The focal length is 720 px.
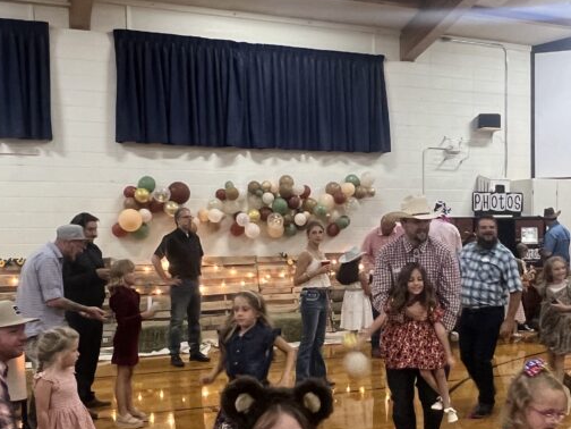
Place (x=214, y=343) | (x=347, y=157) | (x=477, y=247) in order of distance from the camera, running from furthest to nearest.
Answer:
(x=347, y=157), (x=214, y=343), (x=477, y=247)

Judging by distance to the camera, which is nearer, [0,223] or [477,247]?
[477,247]

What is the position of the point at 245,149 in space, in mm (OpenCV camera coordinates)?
(-528, -884, 10446)

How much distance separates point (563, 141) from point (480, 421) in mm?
7686

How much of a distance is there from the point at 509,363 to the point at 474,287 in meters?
2.80

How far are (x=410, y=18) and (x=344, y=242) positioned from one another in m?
3.41

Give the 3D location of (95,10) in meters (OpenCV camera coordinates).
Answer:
(-2.36, -2.55, 10.05)

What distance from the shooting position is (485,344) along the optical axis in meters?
5.39

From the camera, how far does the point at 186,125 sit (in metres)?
10.1

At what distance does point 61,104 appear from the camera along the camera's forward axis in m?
9.86

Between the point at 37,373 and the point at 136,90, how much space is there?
6573 mm

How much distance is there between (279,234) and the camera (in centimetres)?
1023

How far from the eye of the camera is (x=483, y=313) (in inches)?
211

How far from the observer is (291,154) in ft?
34.9

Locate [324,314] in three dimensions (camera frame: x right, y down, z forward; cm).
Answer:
(32, 82, 592)

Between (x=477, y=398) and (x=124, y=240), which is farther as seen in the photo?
(x=124, y=240)

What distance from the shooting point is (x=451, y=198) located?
37.2 ft

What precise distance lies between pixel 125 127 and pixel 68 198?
1.15m

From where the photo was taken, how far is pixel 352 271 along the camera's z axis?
6802mm

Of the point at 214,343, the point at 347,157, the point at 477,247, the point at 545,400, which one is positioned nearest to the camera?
the point at 545,400

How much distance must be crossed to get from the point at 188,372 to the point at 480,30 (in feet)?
23.2

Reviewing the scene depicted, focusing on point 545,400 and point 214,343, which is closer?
point 545,400

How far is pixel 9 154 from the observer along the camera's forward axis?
965 cm
